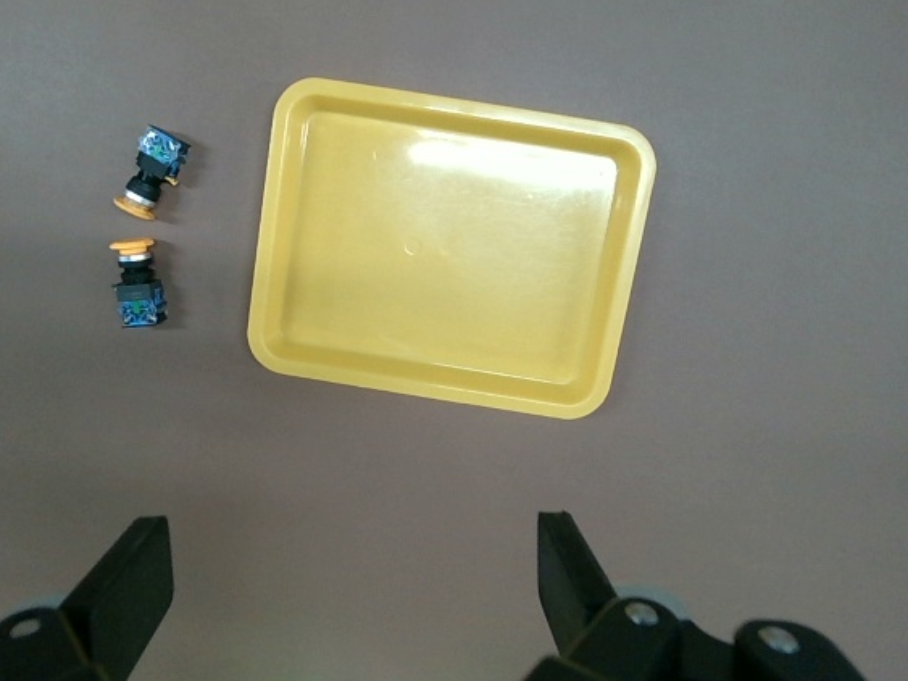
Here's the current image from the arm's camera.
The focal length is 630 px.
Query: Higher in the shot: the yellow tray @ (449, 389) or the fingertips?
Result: the yellow tray @ (449, 389)
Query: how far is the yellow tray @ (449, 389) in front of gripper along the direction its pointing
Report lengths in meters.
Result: 0.399
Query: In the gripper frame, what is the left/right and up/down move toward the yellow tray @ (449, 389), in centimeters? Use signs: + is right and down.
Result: (+6.3, +7.2)
